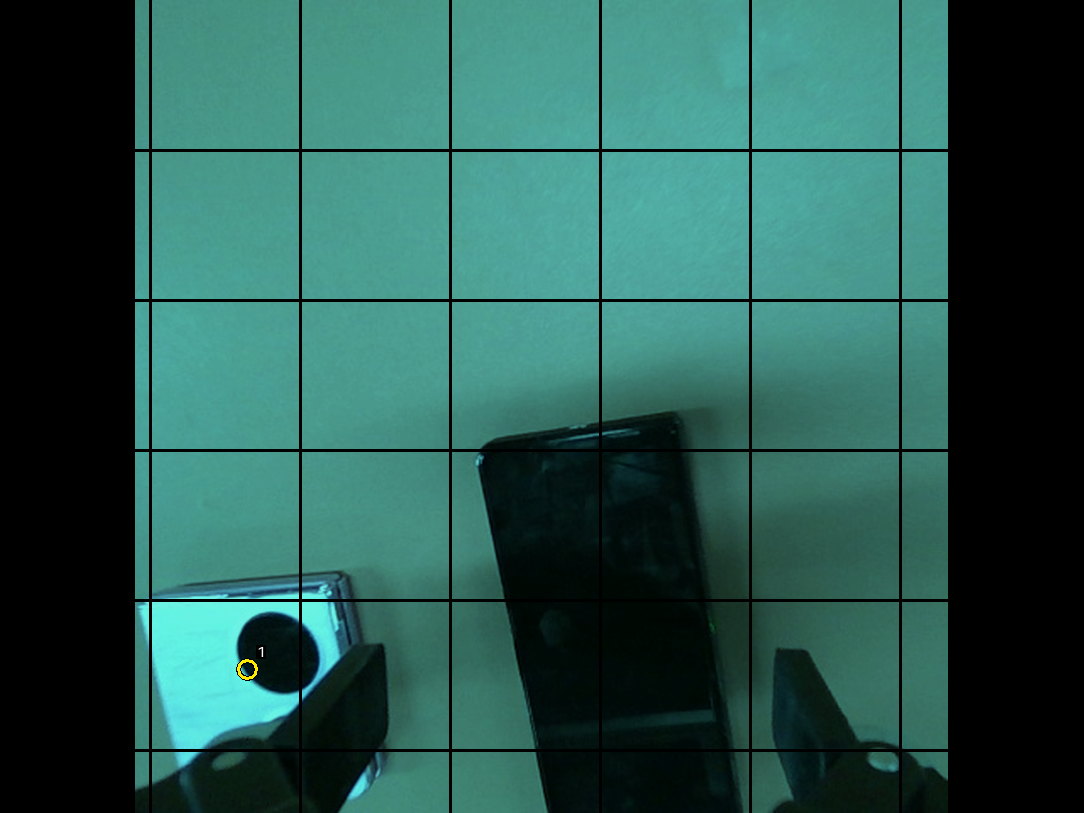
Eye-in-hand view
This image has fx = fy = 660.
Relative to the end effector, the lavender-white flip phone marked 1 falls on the left.
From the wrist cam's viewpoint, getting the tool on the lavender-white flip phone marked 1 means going down.
